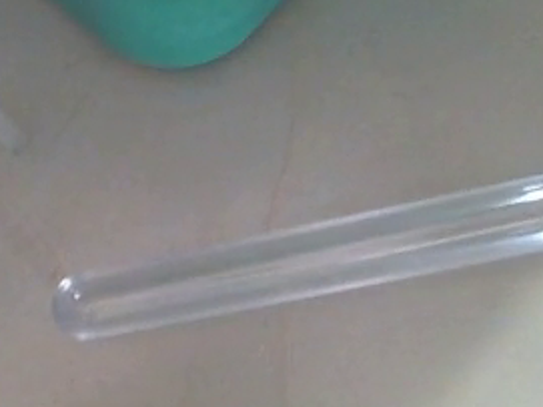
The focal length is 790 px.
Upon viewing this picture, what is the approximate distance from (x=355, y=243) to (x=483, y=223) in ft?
0.086

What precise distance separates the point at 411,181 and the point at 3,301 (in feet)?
0.288

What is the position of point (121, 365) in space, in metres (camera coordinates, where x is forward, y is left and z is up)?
(0.156, 0.030, -0.033)

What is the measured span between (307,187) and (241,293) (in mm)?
26

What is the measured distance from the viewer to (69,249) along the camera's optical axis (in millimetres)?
160

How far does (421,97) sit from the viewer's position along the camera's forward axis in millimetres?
170

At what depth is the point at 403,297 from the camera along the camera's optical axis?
6.37 inches

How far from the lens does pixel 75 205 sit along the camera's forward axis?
0.162 m

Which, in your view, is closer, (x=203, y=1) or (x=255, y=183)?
(x=203, y=1)

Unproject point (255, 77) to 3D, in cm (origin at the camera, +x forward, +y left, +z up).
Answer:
(16.9, 0.4, 2.7)

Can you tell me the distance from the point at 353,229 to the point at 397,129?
0.076 ft

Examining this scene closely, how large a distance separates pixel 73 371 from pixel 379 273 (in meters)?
0.065

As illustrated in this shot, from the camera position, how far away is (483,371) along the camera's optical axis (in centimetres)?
16.0

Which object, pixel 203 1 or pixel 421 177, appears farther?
pixel 421 177

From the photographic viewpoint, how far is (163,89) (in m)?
0.167

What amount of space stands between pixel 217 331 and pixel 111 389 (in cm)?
2.4

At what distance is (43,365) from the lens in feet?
0.510

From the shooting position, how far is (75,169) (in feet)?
0.535

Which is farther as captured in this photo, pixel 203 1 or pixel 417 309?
pixel 417 309

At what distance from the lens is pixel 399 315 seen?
161mm

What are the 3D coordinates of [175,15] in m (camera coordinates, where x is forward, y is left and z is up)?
(0.143, 0.018, 0.034)
